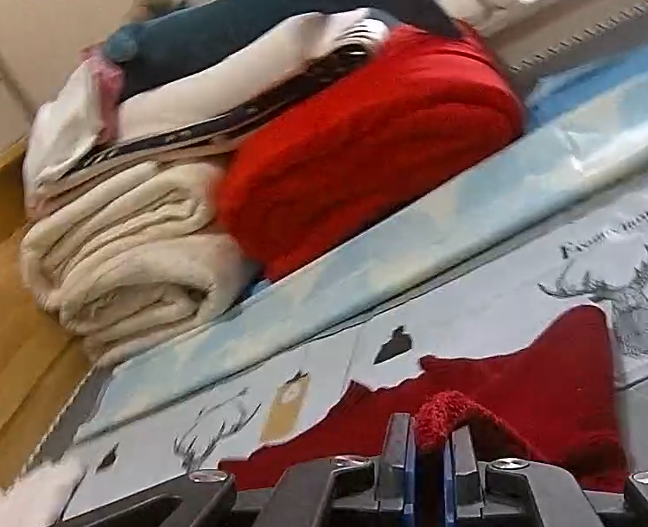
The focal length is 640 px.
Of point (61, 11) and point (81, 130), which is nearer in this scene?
point (81, 130)

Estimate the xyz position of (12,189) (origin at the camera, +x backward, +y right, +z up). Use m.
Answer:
(-1.613, -0.857, 0.200)

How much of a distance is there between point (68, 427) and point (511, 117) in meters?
1.138

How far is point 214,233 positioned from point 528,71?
774 millimetres

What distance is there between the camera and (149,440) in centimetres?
103.5

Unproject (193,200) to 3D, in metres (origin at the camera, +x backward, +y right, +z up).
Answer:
(-1.273, -0.262, 0.124)

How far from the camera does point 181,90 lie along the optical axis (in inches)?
50.28

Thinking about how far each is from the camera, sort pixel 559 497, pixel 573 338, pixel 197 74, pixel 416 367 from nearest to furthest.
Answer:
pixel 559 497
pixel 573 338
pixel 416 367
pixel 197 74

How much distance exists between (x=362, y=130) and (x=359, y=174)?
8.8 cm

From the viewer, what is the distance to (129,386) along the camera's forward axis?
51.14 inches

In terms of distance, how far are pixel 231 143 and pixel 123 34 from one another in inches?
15.16

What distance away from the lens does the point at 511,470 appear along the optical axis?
95 mm

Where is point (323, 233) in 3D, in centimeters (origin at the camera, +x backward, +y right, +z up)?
(-119.0, -0.1, 5.5)

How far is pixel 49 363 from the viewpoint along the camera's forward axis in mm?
1492

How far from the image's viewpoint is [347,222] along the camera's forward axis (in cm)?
116.5

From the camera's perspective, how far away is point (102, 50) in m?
1.358

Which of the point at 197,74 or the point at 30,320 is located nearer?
the point at 197,74

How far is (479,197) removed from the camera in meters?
0.957

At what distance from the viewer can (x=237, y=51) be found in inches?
50.05

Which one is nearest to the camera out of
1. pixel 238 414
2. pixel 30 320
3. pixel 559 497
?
pixel 559 497

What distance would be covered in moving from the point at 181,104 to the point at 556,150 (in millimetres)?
749

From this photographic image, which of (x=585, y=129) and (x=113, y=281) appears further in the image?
(x=113, y=281)

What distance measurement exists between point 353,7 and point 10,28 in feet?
3.960
